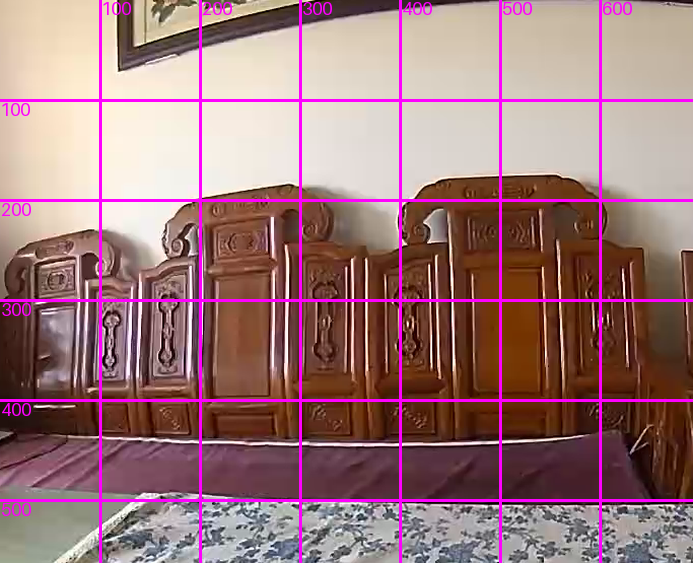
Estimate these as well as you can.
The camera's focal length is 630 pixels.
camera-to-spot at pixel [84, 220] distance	194 cm
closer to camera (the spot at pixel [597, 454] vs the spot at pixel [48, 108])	The spot at pixel [597, 454]
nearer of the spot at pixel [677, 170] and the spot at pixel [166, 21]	The spot at pixel [677, 170]
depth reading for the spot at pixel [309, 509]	89 cm
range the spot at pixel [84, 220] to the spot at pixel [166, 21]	69 cm
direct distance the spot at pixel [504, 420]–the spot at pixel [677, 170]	78 cm
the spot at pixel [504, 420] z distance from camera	145 cm
